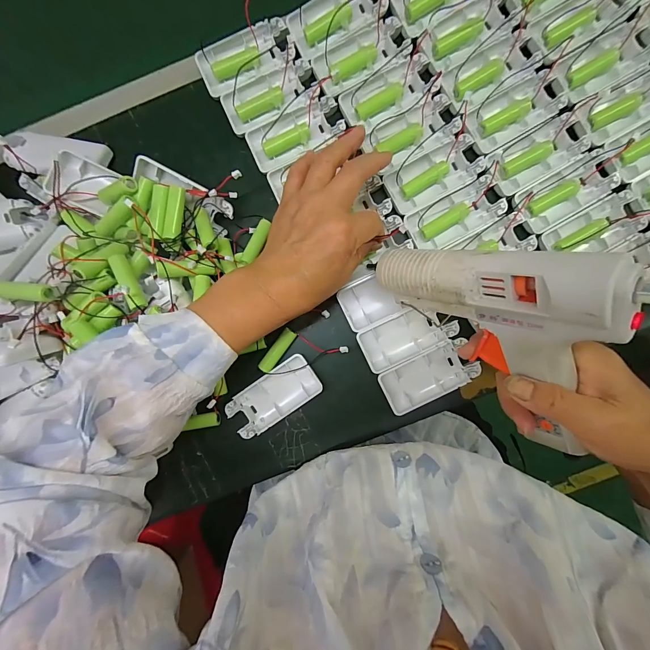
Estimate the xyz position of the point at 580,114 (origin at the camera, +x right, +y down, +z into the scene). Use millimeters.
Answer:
(242, -199, 302)

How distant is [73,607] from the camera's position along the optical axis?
0.517 ft

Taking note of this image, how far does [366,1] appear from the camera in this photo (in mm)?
307

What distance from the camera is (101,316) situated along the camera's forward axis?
10.98 inches

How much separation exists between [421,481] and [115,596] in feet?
0.64

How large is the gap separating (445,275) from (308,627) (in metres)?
0.23

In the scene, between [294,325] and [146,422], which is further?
[294,325]

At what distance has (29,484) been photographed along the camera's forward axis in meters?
0.18

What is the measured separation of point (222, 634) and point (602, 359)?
274mm

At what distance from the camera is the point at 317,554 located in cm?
20.1

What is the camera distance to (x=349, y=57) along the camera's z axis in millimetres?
315

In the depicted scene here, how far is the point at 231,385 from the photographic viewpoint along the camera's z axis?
0.33 meters

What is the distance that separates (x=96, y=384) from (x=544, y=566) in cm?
28.9

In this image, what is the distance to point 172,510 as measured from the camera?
1.099 ft

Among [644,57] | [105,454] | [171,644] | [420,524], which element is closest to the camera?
[171,644]

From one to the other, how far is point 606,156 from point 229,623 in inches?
18.27

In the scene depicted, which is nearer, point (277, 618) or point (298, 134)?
point (277, 618)

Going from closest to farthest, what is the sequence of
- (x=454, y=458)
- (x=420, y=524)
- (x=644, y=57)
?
(x=420, y=524)
(x=454, y=458)
(x=644, y=57)

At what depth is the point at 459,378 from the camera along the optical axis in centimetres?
31.6

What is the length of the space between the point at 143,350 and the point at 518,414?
0.28 meters

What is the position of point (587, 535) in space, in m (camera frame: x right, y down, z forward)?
(0.176, 0.141, 0.214)

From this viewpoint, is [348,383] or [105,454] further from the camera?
[348,383]

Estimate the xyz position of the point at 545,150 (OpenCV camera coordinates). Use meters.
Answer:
(0.209, -0.165, 0.302)
